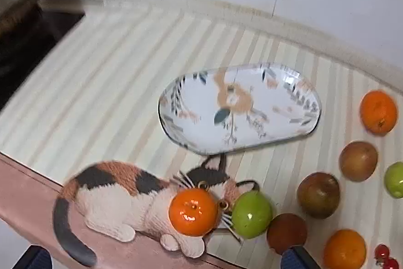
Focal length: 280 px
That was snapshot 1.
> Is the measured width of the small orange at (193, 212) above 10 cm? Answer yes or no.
no
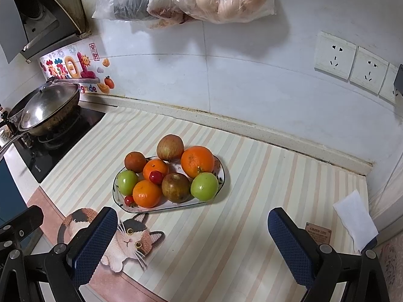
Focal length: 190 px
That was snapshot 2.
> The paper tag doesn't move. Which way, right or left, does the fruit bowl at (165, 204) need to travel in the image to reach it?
right
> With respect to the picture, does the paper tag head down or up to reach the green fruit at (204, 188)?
up
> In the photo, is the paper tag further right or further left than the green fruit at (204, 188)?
right
